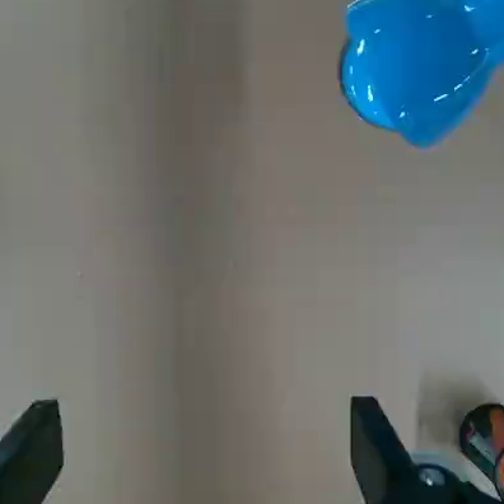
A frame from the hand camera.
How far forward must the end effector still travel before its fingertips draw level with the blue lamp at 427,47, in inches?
Looks like 5.9 in.
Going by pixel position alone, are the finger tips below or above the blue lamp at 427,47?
The finger tips appear below the blue lamp at 427,47 in the photo.
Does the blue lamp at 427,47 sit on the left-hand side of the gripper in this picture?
no
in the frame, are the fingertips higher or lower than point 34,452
In the frame, the fingertips appear higher than point 34,452.
